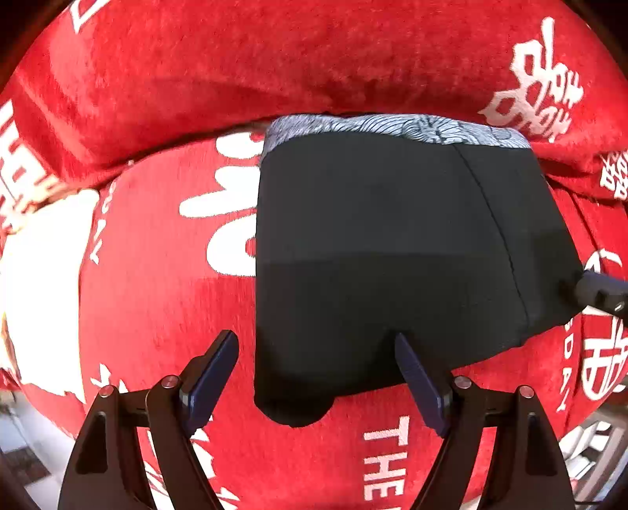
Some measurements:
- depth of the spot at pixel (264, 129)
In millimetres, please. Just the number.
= 252
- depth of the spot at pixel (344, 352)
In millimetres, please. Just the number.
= 120
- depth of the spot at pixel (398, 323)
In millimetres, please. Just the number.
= 124
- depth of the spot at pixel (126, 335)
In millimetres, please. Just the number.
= 202
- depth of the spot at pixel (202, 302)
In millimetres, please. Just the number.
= 206
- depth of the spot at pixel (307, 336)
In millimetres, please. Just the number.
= 123
